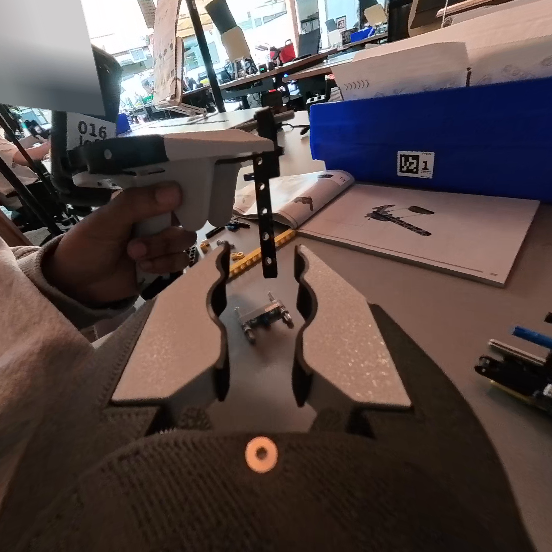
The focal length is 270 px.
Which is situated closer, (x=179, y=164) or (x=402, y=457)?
(x=402, y=457)

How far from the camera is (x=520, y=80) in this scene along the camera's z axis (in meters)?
0.210

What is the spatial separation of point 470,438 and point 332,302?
48mm

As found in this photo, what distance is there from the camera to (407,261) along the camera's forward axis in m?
0.235

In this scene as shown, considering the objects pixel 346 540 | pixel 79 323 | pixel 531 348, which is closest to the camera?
pixel 346 540

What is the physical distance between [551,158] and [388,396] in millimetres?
285

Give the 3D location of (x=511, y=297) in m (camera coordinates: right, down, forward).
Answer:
(0.156, 0.014, 0.188)

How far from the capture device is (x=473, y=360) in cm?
16.2

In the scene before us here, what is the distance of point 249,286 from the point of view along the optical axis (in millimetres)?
257

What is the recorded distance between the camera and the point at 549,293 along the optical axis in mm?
185

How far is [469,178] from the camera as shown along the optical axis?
0.925ft

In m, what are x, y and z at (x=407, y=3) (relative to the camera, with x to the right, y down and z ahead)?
(1.046, -2.192, 2.151)

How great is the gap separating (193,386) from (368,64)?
341 mm

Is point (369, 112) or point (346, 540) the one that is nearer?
point (346, 540)

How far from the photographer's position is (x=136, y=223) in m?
0.197

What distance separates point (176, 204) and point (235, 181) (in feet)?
0.161

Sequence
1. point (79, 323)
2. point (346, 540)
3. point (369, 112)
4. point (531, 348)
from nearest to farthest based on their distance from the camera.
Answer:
point (346, 540)
point (531, 348)
point (79, 323)
point (369, 112)

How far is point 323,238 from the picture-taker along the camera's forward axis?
283 mm

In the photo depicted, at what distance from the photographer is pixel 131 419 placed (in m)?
0.058

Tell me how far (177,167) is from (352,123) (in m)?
0.253

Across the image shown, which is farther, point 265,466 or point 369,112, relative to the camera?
point 369,112

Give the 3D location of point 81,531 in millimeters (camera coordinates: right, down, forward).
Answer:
(-30, 39, 41)

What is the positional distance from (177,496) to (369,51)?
0.411 meters
